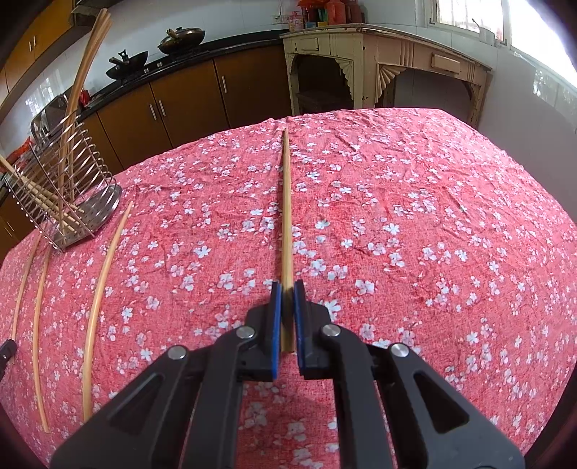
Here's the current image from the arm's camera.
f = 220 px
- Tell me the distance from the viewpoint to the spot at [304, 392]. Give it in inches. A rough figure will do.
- 4in
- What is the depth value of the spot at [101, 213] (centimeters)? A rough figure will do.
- 18cm
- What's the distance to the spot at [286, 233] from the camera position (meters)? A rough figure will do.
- 0.15m
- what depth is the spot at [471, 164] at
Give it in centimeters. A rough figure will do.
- 21cm
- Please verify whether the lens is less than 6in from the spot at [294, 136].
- No
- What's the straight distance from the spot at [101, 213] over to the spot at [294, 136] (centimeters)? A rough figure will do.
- 24cm
